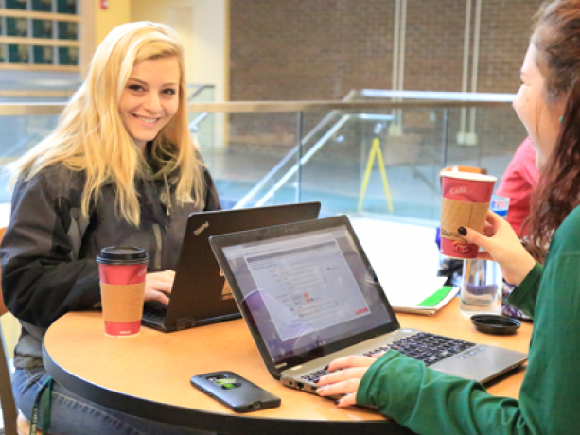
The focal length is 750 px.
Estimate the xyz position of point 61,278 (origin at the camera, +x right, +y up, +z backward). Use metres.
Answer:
(-0.51, -0.14, -1.66)

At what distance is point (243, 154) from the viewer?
534 cm

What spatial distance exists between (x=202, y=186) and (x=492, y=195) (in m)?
0.90

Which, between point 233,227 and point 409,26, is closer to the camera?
point 233,227

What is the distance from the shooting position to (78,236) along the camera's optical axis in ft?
5.92

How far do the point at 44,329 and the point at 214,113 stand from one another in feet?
9.40

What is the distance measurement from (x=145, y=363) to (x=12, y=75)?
29.5 feet

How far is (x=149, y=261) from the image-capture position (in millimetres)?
1895

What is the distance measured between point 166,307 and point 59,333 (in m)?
0.21

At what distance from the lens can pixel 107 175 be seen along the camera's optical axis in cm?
186

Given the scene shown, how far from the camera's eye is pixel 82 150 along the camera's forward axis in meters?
1.89

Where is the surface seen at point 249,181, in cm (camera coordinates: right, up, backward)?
(-30, 27, -547)

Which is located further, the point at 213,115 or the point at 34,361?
the point at 213,115

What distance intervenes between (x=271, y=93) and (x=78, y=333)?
961cm

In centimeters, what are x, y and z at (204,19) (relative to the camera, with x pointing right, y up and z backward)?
(-129, 300, -1131)

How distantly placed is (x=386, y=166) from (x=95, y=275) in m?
5.05

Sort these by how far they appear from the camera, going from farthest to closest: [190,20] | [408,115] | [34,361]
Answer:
[190,20] → [408,115] → [34,361]

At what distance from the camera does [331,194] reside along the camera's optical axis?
19.9 ft

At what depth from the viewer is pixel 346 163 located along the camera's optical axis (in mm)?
6176

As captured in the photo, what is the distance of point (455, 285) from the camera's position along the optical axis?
2683 mm

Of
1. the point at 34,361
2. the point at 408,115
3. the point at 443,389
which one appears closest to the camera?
the point at 443,389

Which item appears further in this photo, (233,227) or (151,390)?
(233,227)

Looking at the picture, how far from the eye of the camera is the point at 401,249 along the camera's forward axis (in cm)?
615
